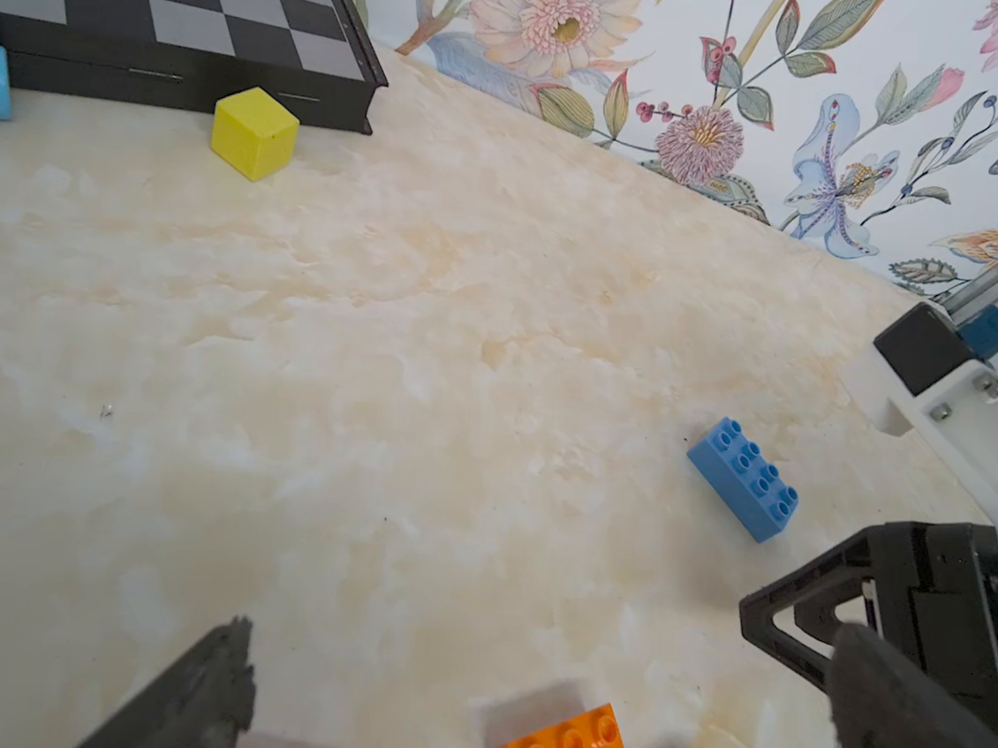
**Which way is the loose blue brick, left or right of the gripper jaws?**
right

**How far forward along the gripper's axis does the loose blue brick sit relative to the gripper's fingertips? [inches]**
8.2 inches

